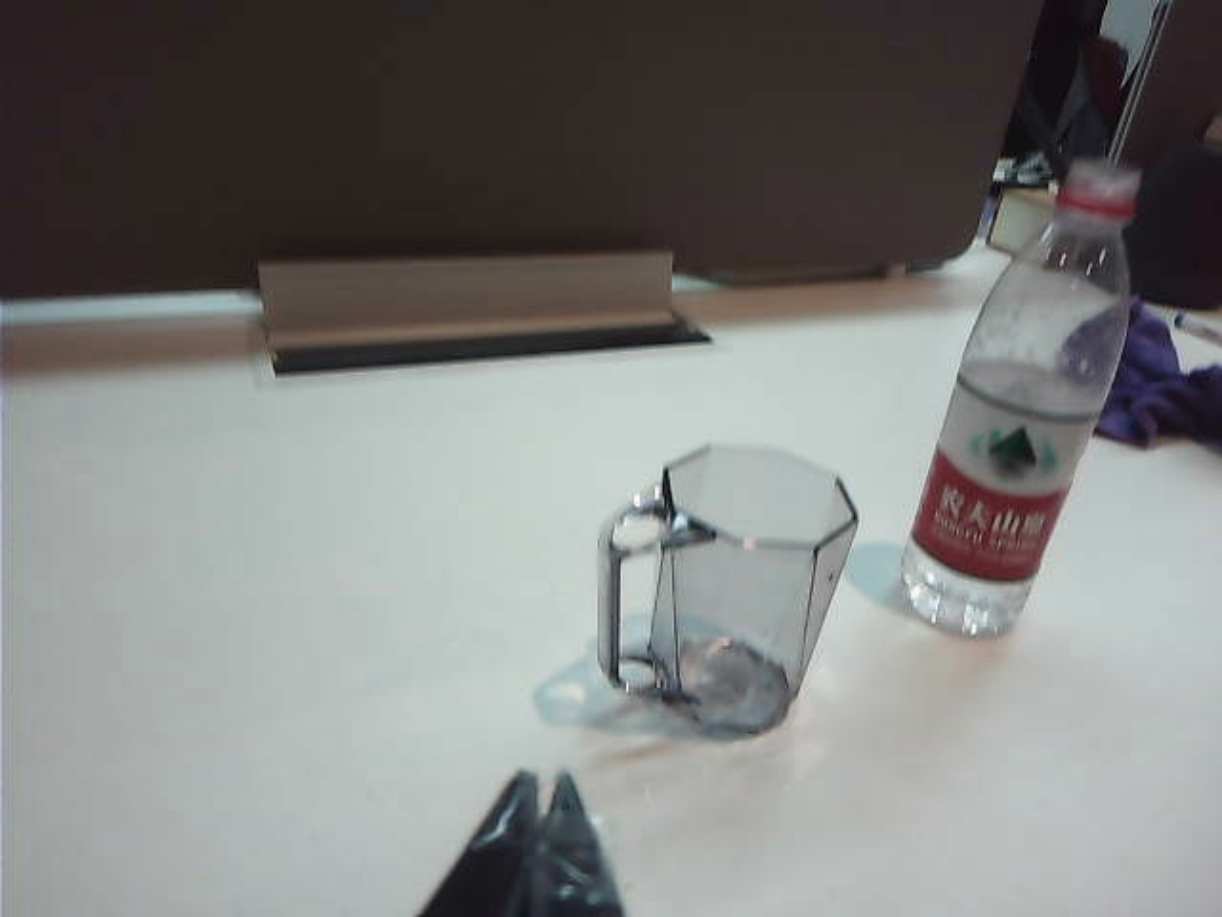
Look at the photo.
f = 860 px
[request] how wide would u say the mug at pixel (743, 583) is
[centimeters] Tell me briefly.
[reply] Around 9.8 cm across.
[request] What's the as-the-crow-flies distance from the mug at pixel (743, 583) to the bottle at pixel (1012, 409)? [centimeters] Answer in a sentence.
[reply] I get 15.9 cm.
[request] What is the longest measurement of the bottle at pixel (1012, 409)? [centimeters] Answer in a sentence.
[reply] It's about 23.0 cm long.
